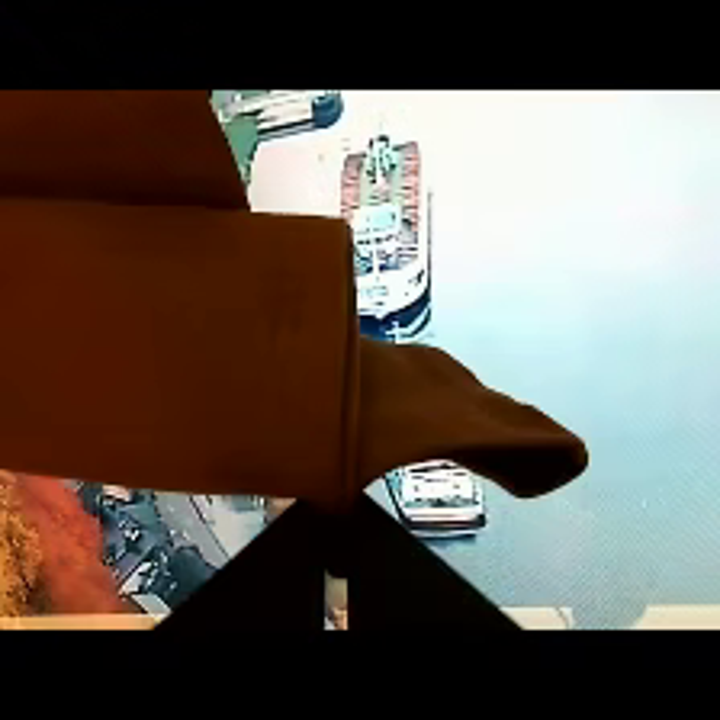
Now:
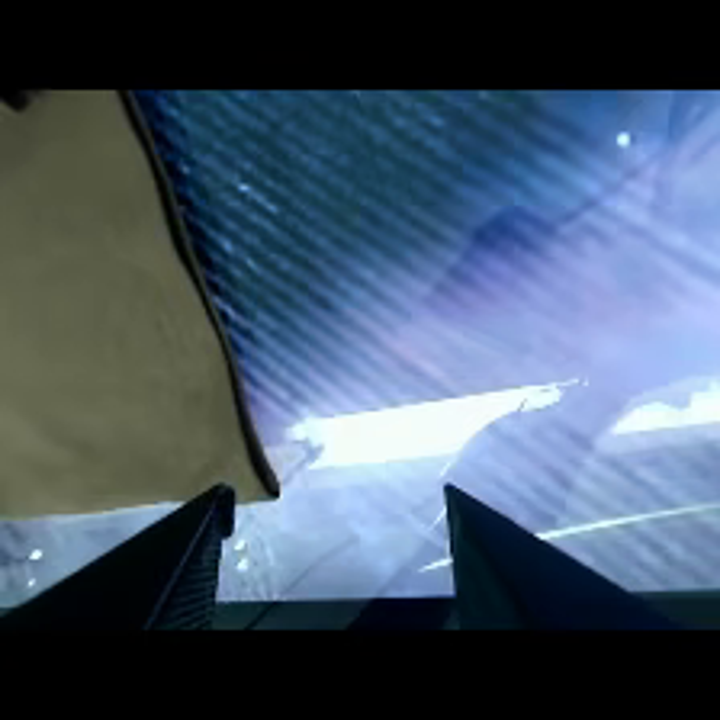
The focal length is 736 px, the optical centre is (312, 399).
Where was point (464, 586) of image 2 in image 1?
on the gripper
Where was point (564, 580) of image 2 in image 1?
on the gripper
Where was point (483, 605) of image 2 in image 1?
on the gripper
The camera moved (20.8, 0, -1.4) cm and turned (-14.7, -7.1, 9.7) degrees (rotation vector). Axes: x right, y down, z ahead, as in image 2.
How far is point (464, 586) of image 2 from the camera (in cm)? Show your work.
In image 1: it moves with the camera, so can't triangulate
Depth: about 14.8 cm
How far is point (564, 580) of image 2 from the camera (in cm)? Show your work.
In image 1: it moves with the camera, so can't triangulate
Depth: about 11.8 cm
